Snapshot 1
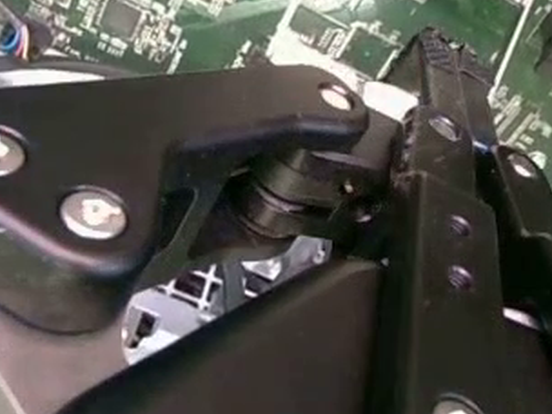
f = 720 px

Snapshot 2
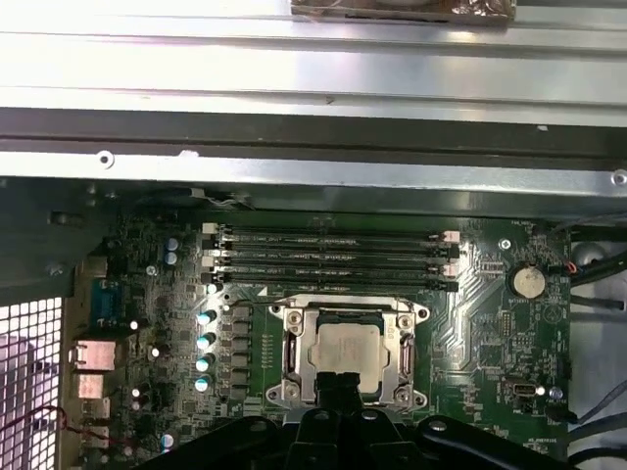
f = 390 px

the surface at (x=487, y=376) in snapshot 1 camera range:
3 inches
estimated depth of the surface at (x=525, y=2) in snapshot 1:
8 inches
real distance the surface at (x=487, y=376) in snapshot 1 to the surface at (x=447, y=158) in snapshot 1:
2 inches
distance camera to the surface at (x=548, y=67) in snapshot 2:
11 inches
